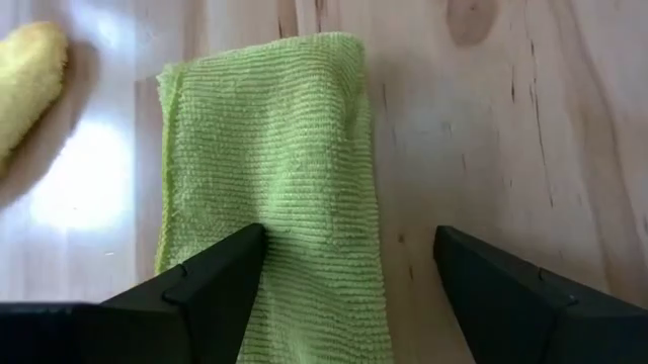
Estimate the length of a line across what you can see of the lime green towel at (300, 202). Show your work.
Real size ≈ 7.5 cm
Endpoints: (163, 215), (375, 196)
Size in pixels = √((375 − 163)² + (215 − 196)²) = 213 px
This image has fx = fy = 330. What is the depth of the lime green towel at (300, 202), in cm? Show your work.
Distance from the camera = focal length × real size ÷ size in pixels = 330 × 7.5 ÷ 213 = 11.6 cm
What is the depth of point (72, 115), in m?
0.163
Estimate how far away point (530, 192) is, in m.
0.105
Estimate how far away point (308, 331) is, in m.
0.098
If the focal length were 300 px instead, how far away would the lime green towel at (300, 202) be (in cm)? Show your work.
Distance from the camera = focal length × real size ÷ size in pixels = 300 × 7.5 ÷ 213 = 10.6 cm
